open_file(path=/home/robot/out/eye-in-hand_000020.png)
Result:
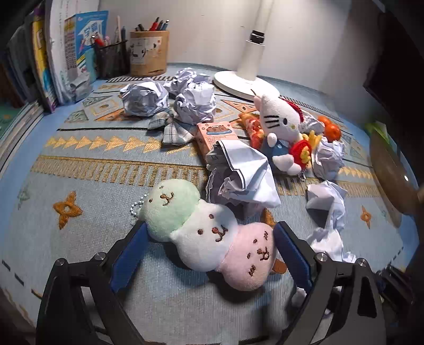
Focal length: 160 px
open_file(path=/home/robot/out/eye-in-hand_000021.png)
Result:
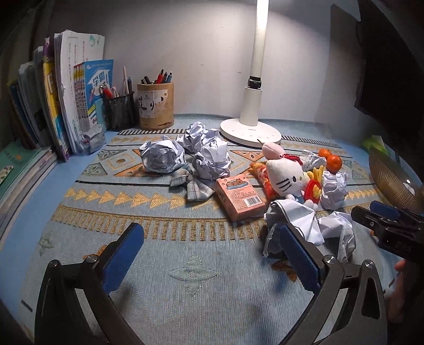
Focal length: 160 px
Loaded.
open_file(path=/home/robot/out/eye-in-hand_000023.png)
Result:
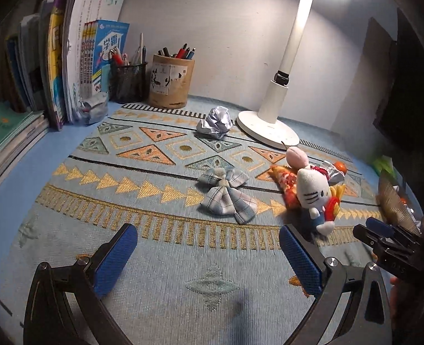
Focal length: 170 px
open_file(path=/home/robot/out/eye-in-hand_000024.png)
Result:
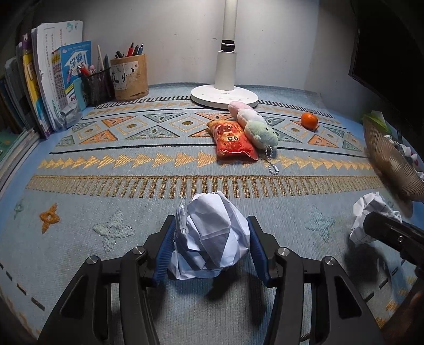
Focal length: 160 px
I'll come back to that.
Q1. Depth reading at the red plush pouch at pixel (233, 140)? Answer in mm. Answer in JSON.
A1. {"result_mm": 195}

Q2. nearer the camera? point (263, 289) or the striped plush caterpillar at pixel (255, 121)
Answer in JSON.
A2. {"result": "point (263, 289)"}

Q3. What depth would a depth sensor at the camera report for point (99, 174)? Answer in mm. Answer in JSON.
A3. {"result_mm": 170}

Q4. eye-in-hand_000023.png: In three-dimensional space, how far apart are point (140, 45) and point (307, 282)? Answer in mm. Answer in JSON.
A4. {"result_mm": 453}

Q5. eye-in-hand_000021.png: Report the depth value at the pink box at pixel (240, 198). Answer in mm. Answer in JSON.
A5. {"result_mm": 190}

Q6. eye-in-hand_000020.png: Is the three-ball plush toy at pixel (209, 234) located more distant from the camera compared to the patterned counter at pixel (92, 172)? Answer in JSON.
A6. {"result": false}

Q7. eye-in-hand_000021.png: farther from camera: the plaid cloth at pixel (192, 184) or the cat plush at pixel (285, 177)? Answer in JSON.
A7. {"result": "plaid cloth"}

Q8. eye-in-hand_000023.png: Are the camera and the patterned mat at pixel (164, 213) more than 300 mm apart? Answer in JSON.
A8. {"result": false}

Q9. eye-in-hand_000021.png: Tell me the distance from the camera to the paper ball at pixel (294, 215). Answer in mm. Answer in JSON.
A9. {"result_mm": 129}

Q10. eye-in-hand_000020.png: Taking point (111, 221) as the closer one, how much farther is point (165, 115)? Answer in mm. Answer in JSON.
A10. {"result_mm": 76}

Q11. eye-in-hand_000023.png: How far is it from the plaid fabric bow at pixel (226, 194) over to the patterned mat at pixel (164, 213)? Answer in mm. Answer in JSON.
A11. {"result_mm": 70}

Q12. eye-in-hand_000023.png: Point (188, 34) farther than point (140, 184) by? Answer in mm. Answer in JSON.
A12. {"result_mm": 133}

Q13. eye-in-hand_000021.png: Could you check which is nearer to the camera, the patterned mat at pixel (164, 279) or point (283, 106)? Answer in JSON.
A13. {"result": "patterned mat at pixel (164, 279)"}

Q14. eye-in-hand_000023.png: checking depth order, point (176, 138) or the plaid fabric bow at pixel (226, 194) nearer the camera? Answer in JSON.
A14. {"result": "plaid fabric bow at pixel (226, 194)"}

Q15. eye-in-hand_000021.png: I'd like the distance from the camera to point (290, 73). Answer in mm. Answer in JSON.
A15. {"result_mm": 383}

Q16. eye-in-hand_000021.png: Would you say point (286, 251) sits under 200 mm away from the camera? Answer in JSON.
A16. {"result": true}

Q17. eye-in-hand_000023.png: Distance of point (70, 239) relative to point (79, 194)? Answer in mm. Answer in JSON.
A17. {"result_mm": 58}

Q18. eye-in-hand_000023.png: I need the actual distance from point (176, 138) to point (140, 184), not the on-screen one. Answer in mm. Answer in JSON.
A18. {"result_mm": 119}

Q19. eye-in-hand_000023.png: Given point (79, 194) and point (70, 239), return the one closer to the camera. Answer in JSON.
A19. {"result": "point (70, 239)"}

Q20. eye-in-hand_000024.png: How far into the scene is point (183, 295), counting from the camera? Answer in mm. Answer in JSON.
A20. {"result_mm": 91}

